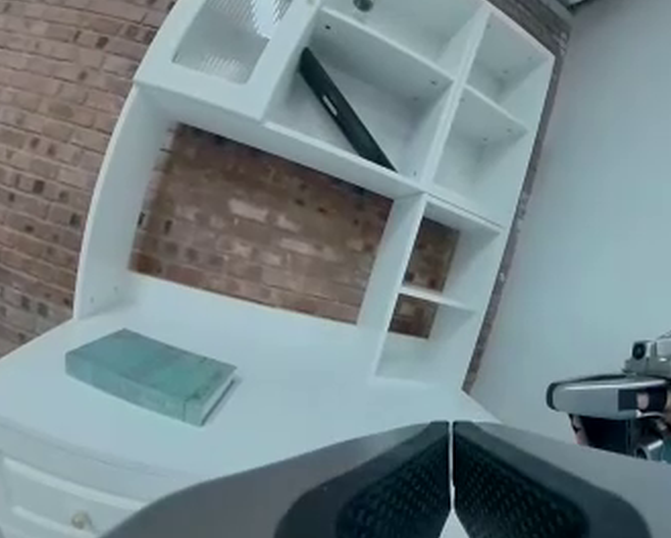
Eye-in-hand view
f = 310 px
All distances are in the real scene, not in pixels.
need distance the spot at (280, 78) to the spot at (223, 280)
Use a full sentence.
Measured in 3D, the distance from the spot at (280, 78) to the spot at (223, 280) is 579 millimetres.

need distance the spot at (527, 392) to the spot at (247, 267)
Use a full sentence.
Measured in 3D, the distance from the spot at (527, 392) to the spot at (247, 267) is 1032 millimetres.

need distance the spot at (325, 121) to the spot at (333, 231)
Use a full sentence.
Measured in 3D, the distance from the spot at (325, 121) to the spot at (333, 231) is 330 millimetres.

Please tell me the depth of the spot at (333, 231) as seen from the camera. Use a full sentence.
The z-distance from the camera to the spot at (333, 231) is 991 millimetres.

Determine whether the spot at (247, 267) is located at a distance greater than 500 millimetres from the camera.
yes

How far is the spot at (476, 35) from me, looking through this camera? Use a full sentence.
Measured from the camera, the spot at (476, 35) is 685 millimetres away.

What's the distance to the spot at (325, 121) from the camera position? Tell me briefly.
The depth at the spot at (325, 121) is 880 millimetres.

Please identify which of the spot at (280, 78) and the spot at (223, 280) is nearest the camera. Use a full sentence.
For the spot at (280, 78) versus the spot at (223, 280), closer to the camera is the spot at (280, 78).

